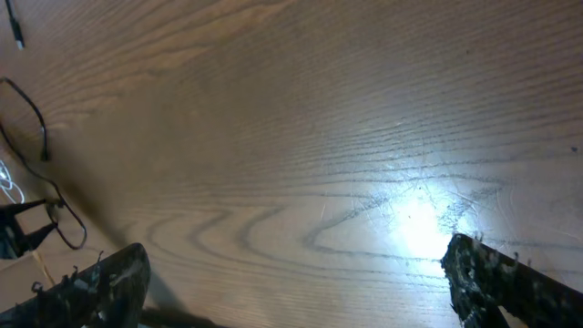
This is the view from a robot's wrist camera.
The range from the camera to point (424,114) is 22 centimetres.
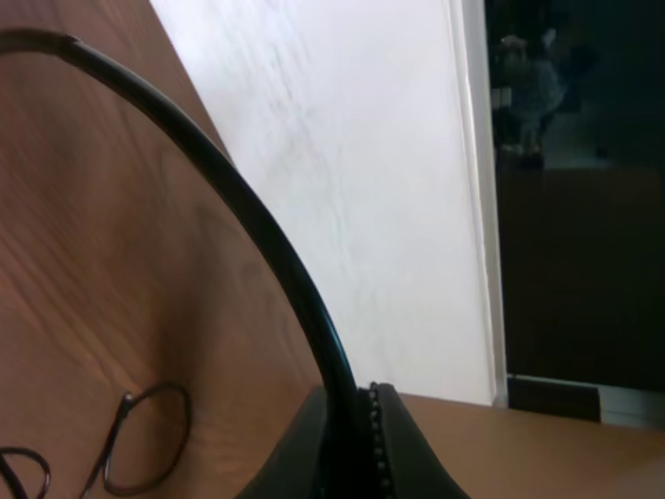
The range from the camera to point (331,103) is 56 centimetres.
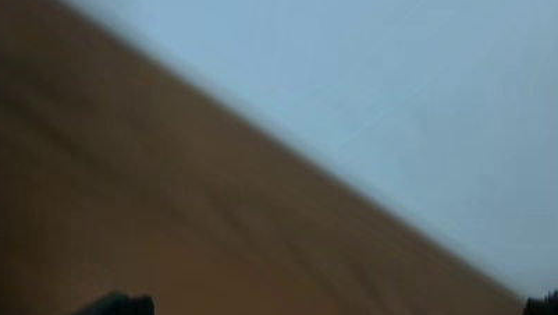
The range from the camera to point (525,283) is 65 centimetres.
